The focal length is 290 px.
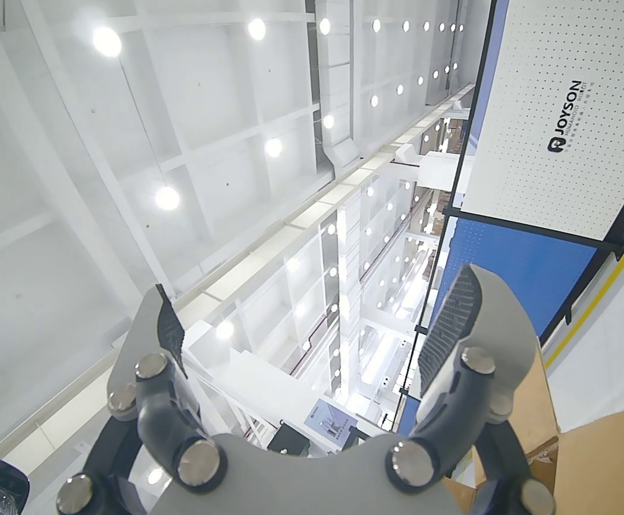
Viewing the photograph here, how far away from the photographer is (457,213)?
7.285 ft

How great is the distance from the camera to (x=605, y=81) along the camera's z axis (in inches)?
53.20

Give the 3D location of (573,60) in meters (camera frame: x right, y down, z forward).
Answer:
(1.416, -1.066, 1.388)

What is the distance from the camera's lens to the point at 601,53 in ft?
4.262

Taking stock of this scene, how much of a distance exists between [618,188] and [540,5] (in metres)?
1.146

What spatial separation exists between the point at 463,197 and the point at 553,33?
3.601ft

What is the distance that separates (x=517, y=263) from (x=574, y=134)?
98.5cm

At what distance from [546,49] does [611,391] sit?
188.0 centimetres

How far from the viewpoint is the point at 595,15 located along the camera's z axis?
48.50 inches

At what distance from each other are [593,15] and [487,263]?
1664mm

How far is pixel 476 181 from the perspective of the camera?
2030 mm

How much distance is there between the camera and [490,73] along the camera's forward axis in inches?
64.60

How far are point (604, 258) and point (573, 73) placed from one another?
1.222 metres

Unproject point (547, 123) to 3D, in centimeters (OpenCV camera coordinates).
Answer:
(141.5, -79.9, 160.9)

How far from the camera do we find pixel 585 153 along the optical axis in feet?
5.158

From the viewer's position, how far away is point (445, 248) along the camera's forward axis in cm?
243.7

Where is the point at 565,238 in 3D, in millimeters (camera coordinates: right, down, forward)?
(1749, -117, 1866)

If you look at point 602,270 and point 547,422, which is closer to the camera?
point 547,422

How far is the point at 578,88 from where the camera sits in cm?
143.8

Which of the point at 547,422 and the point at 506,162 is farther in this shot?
the point at 506,162
